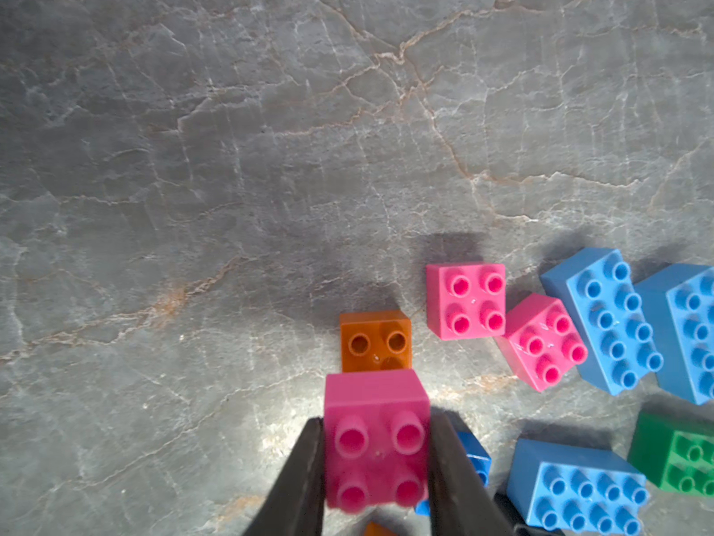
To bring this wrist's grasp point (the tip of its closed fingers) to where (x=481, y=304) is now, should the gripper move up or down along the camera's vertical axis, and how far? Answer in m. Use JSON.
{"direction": "up", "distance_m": 0.034}

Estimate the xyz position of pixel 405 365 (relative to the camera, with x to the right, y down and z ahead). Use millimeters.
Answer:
(22, 40, 134)

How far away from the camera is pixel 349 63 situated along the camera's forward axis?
141 millimetres

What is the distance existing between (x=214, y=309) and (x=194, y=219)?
40mm

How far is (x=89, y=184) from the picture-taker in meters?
0.135

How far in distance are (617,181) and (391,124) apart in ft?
0.426

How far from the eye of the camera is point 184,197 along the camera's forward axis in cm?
13.9

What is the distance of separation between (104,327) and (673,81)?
0.316 m

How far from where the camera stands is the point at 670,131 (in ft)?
0.530

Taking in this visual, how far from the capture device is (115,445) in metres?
0.146

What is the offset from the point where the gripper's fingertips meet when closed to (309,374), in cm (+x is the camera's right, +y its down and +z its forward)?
(-2.7, 0.0, 5.6)

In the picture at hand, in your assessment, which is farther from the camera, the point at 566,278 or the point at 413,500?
the point at 566,278

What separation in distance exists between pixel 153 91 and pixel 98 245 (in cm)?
6.8

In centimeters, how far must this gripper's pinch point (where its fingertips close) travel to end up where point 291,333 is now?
6.7

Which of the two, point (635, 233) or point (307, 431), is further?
point (635, 233)

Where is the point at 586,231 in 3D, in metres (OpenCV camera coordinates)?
(0.127, -0.019, 0.161)

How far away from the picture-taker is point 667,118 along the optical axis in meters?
0.161

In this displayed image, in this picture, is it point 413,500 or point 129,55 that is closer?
point 413,500

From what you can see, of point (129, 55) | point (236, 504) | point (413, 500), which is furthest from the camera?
point (236, 504)

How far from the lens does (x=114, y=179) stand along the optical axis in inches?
5.34

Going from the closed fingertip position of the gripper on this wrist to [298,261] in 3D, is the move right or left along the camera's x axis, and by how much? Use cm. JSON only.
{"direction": "left", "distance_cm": 3.2}

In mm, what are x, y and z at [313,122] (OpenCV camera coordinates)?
(-20, -64, 142)

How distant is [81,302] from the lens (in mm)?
139

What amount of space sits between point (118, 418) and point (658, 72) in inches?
12.73

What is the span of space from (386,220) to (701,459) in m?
0.212

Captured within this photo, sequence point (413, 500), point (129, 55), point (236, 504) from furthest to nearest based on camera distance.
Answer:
point (236, 504) → point (129, 55) → point (413, 500)

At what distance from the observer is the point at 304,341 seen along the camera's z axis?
0.150 m
